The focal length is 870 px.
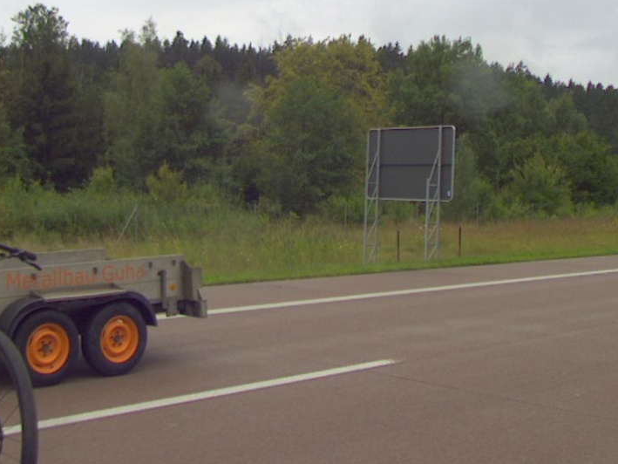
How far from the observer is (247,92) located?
2263 inches

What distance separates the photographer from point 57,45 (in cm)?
5790

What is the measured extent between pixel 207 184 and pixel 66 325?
3241 cm

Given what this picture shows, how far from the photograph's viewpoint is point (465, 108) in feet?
207

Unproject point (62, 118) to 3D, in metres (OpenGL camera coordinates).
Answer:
(-16.85, 7.49, -57.45)

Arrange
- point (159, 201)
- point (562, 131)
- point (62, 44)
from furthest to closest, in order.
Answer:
point (562, 131)
point (62, 44)
point (159, 201)

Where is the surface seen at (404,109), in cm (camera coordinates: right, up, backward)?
(742, 940, -6954)

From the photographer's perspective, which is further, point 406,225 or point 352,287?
point 406,225

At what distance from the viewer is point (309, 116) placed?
46.0 metres

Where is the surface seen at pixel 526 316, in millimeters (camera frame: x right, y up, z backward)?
(2818, -1048, -11730)

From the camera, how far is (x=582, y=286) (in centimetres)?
1593

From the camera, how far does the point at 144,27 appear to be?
55752 millimetres

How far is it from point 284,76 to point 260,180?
11.1 meters

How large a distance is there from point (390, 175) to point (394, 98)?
3956cm

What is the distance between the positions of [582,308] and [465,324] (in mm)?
2598

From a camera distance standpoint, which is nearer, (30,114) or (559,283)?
(559,283)

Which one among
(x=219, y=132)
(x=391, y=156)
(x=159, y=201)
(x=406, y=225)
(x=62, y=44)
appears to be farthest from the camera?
(x=62, y=44)

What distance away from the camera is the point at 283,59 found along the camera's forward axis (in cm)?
5897

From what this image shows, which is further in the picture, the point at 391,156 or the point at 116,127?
the point at 116,127

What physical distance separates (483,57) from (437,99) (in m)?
5.36

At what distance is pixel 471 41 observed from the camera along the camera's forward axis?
66304 millimetres

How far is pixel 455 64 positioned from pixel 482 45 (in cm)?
445

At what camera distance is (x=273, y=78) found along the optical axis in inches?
2303
